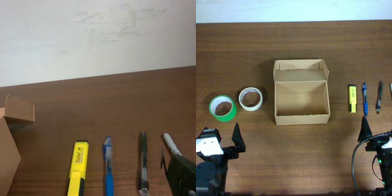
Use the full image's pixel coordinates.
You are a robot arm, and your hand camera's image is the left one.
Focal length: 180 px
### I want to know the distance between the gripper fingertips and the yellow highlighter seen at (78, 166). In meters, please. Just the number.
0.202

